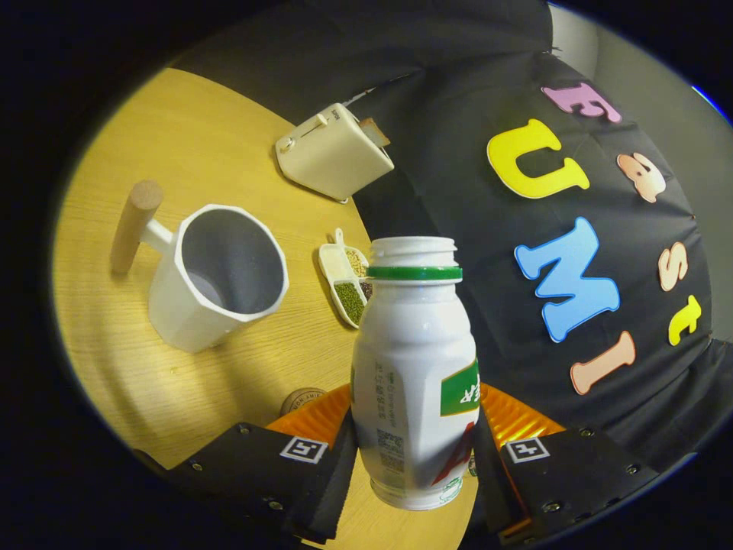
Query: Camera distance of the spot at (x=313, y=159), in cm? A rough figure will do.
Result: Judging by eye, the spot at (x=313, y=159) is 38 cm from the camera.
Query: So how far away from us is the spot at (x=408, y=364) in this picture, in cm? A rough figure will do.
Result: The camera is separated from the spot at (x=408, y=364) by 8 cm.
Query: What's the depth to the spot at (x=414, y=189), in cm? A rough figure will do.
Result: The camera sees the spot at (x=414, y=189) at a depth of 67 cm.
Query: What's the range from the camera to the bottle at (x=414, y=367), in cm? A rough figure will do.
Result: The distance between the lens and the bottle at (x=414, y=367) is 8 cm.
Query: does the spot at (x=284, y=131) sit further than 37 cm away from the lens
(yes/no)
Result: Yes
